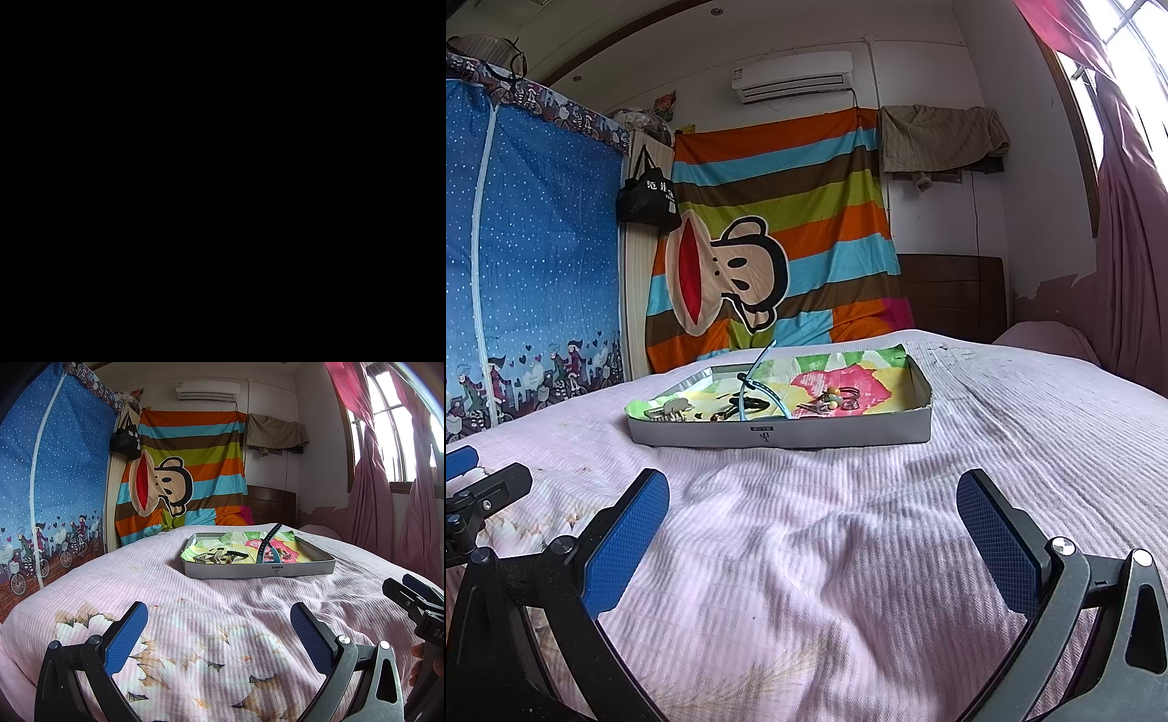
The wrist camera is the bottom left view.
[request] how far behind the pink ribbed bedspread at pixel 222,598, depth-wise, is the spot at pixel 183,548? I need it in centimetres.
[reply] 14.4 centimetres
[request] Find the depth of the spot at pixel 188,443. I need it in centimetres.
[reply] 156.0 centimetres
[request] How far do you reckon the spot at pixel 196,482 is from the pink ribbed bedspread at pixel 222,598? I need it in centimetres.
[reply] 159.2 centimetres
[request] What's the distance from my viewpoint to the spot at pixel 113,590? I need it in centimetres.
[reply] 18.6 centimetres
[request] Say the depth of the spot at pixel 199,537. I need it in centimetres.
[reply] 54.5 centimetres
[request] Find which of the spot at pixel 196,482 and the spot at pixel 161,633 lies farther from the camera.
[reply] the spot at pixel 196,482
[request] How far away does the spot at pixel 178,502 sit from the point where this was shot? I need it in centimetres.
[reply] 157.2 centimetres
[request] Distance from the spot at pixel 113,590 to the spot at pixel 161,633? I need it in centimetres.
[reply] 8.8 centimetres
